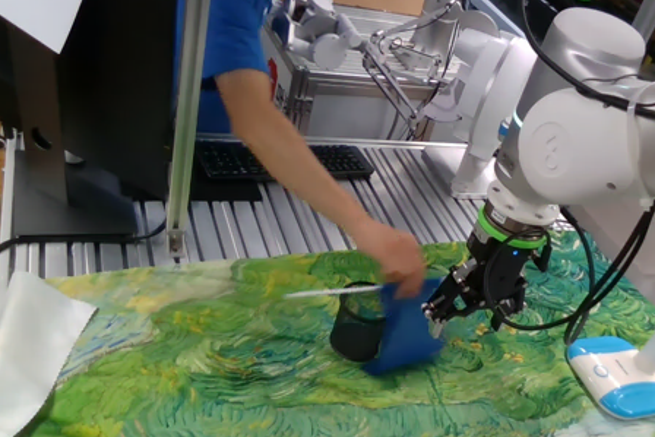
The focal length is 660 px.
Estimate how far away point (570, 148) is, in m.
0.537
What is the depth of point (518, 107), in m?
0.728
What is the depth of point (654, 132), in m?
0.483
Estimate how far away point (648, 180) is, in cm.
50.0
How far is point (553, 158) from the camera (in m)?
0.552
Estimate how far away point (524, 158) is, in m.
0.580
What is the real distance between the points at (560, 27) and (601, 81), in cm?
8.7
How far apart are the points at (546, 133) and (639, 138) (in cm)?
8.5
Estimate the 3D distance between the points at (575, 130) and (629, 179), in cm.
5.8
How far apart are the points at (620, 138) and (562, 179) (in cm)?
6.4
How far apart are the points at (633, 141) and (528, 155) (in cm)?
10.2
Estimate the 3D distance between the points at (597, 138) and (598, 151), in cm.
1.0
